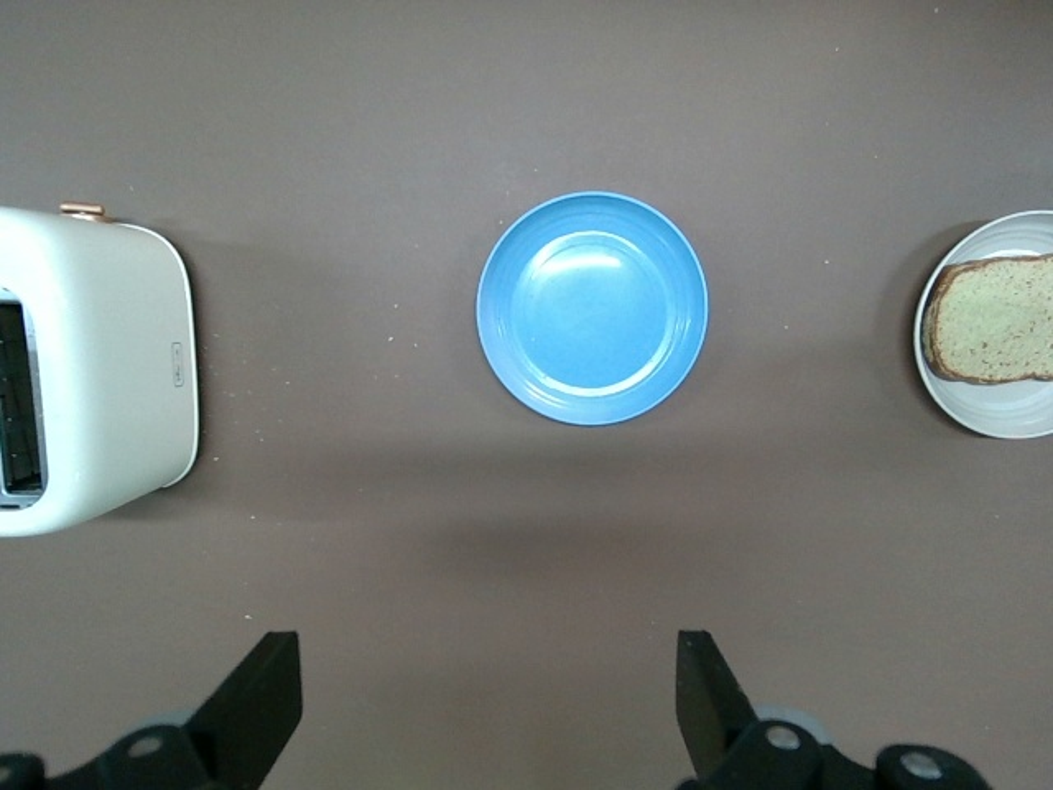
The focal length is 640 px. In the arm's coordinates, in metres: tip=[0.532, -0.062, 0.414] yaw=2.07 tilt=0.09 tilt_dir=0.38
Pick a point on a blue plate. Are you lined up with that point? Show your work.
Blue plate: pixel (594, 300)
Going straight down, the gripper lands at: (525, 390)
Offset right in the picture ≈ 0.063 m
Offset up in the picture ≈ 0.077 m
Picture right, in the arm's axes = (cos(yaw), sin(yaw)) = (cos(2.07), sin(2.07)) = (-0.479, 0.878)
Picture up, in the arm's axes = (-sin(yaw), cos(yaw)) = (-0.878, -0.479)
Move = offset right · picture right + offset up · picture up = 0.063 · (-0.479, 0.878) + 0.077 · (-0.878, -0.479) = (-0.098, 0.018) m
Goal = tip + move = (0.532, -0.062) + (-0.098, 0.018) = (0.434, -0.044) m
Length of the move = √((-0.098)² + 0.018²) = 0.100 m
Lined up (within 0.02 m)? 0.100 ≥ 0.02, so no
